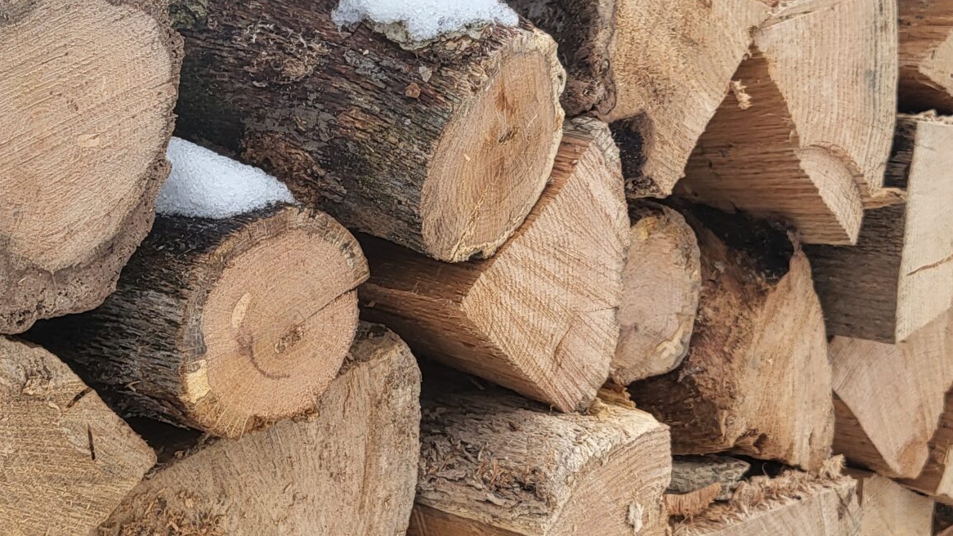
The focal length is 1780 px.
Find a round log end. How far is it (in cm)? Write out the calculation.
Position in the image: (495, 154)
Edge pixels: (445, 260), (548, 36)
Size in pixels = sqrt((548 - 445)^2 + (260 - 36)^2) = 247 px
Actual size: about 10.2 cm
Distance from the camera = focal length * actual size / size in pixels = 1780 * 10.2 / 247 = 73.5 cm
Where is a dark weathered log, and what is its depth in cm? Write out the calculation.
Position in the image: (368, 103)
Edge pixels: (175, 15), (543, 182)
Size in pixels = sqrt((543 - 175)^2 + (182 - 15)^2) = 404 px
Actual size: about 16.6 cm
Distance from the camera = focal length * actual size / size in pixels = 1780 * 16.6 / 404 = 73.1 cm
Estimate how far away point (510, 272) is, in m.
0.777
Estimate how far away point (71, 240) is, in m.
0.624
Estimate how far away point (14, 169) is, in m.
0.601
